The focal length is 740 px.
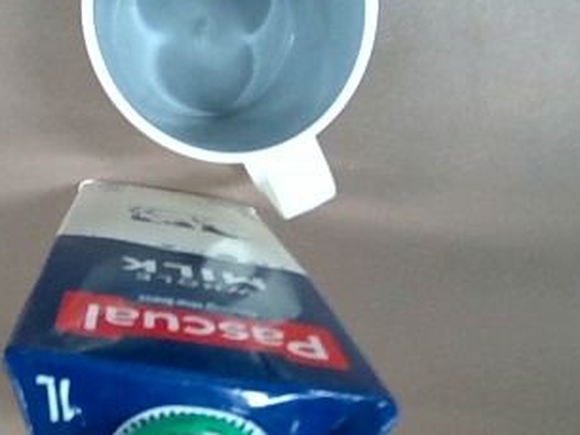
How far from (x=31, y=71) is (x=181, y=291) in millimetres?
160

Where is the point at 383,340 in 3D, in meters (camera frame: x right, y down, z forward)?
(0.040, 0.055, 0.337)

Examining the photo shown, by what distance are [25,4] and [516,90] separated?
0.204 m

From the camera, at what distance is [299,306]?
175mm

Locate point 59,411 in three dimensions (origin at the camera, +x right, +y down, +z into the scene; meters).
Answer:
(-0.040, 0.034, 0.123)

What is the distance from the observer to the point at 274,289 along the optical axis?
0.184m

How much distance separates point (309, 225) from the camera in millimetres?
319

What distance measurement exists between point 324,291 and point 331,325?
160 mm

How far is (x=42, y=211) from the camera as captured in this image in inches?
11.66

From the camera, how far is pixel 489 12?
31.5cm

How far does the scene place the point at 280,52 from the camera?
29.6 centimetres

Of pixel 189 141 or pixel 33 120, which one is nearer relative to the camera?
pixel 189 141

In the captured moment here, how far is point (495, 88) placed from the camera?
32.2 cm

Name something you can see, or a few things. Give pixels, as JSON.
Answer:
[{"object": "red label band", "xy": [202, 327]}]

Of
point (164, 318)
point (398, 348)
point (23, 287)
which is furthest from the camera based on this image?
point (398, 348)

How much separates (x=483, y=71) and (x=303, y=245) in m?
0.104

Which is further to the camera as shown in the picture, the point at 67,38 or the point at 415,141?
the point at 415,141

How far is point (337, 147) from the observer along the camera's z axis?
31.5 cm
